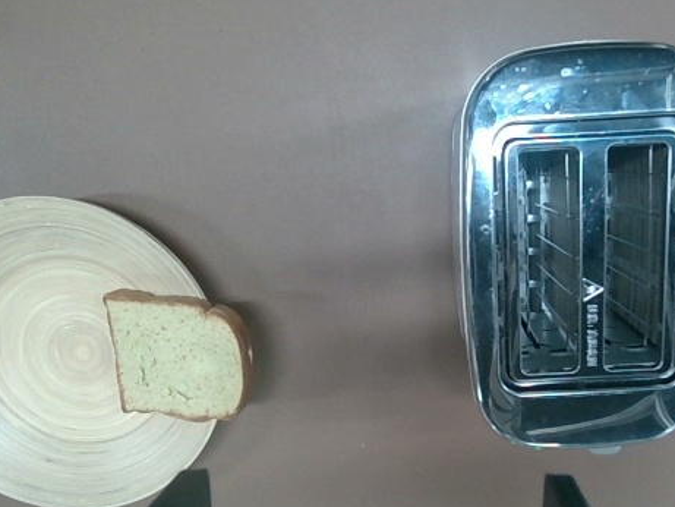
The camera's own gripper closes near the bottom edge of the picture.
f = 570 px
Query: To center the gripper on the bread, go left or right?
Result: Left.
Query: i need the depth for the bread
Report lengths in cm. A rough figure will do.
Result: 50 cm.
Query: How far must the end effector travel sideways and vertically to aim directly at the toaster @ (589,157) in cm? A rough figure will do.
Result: Right 11 cm, up 11 cm.
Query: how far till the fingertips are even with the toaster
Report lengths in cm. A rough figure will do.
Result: 18 cm.
